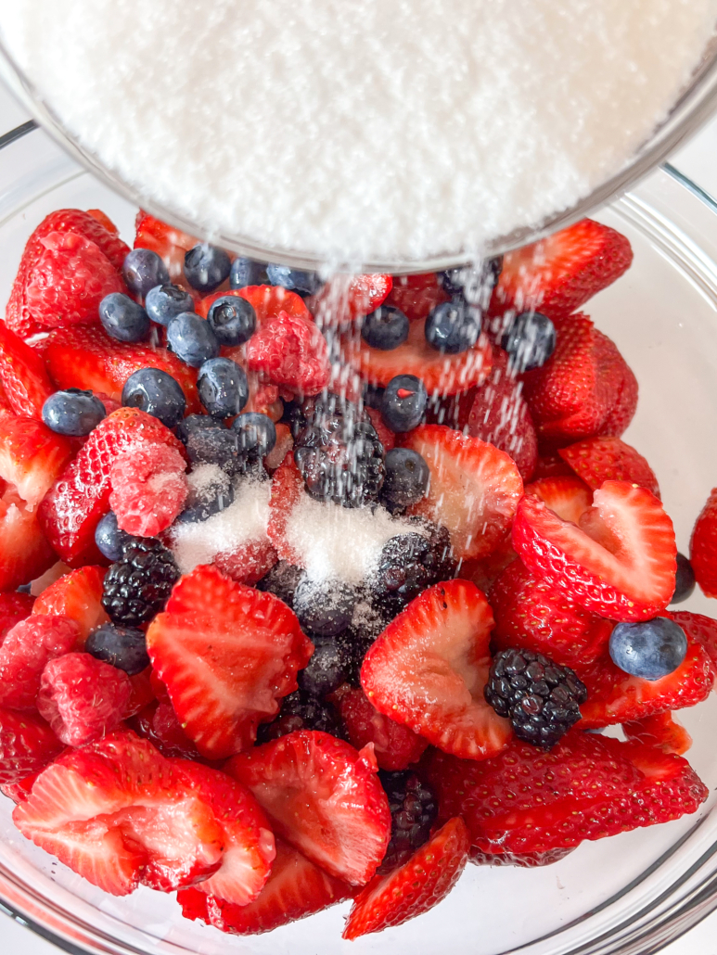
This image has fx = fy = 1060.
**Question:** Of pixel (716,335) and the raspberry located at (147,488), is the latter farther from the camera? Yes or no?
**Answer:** no

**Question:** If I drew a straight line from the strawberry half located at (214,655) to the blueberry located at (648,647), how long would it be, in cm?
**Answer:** 8.4 centimeters

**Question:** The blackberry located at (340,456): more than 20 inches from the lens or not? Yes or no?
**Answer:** no

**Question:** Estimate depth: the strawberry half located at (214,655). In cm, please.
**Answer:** 20.2 centimeters

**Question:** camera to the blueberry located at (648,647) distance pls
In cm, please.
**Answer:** 20.7 centimeters

